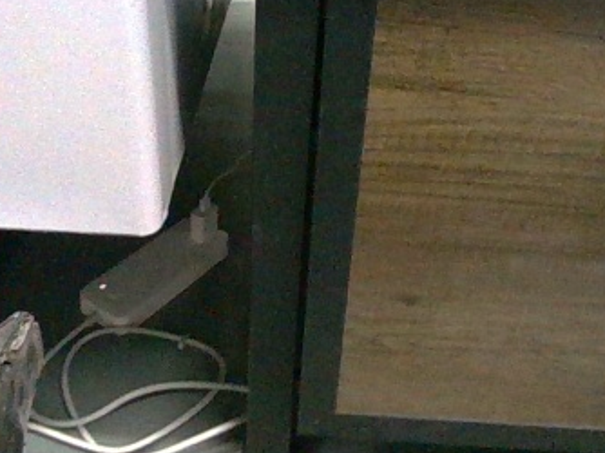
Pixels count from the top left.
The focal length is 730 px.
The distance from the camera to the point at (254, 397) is 64 cm.
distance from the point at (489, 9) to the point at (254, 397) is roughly 39 cm
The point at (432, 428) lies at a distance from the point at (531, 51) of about 35 cm.
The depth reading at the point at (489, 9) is 42 cm.
